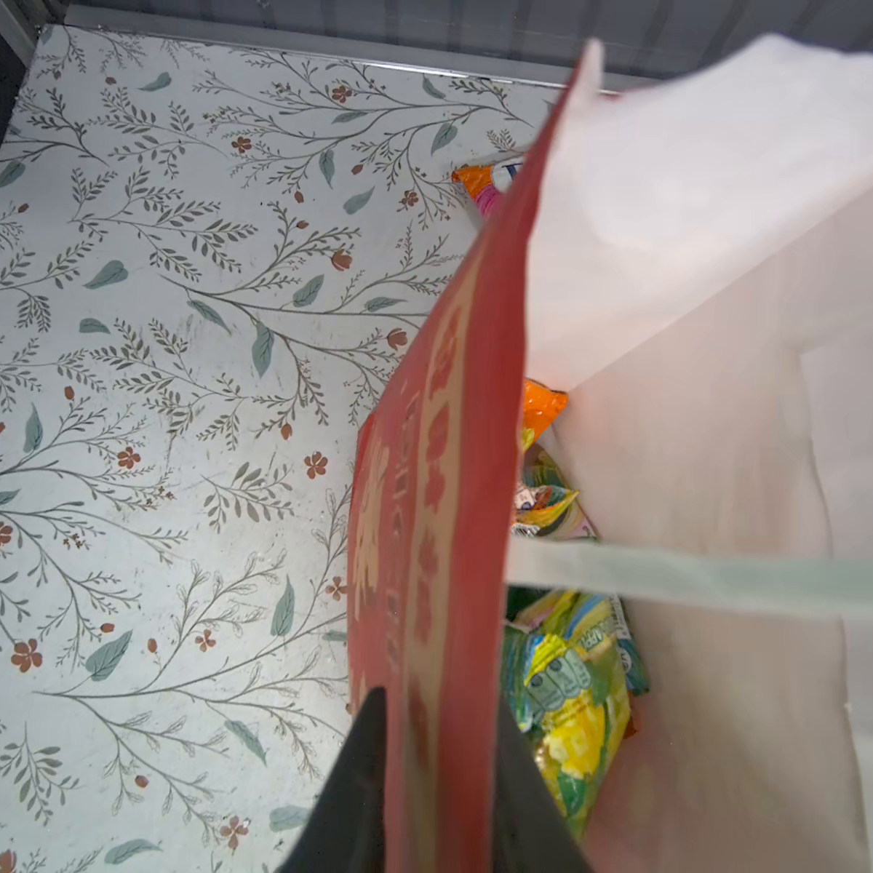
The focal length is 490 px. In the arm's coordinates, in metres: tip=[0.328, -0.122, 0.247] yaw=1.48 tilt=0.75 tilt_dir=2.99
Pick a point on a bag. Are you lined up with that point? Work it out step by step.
Bag: pixel (791, 301)
Going straight down, the gripper lands at: (410, 624)
Gap right in the image ≈ 0.090 m
Gap up in the image ≈ 0.085 m
Image right, in the arm's axes = (cos(yaw), sin(yaw)) = (cos(1.48), sin(1.48)) = (0.091, 0.996)
Image up, in the arm's axes = (-sin(yaw), cos(yaw)) = (-0.996, 0.091)
Move = gap right * image right + gap up * image up = 0.090 * (0.091, 0.996) + 0.085 * (-0.996, 0.091) = (-0.076, 0.097) m
Goal = tip + move = (0.328, -0.122) + (-0.076, 0.097) = (0.252, -0.025) m
Length of the move = sqrt((-0.076)^2 + 0.097^2) = 0.123 m
Lined up (within 0.02 m)? 0.123 >= 0.02, so no
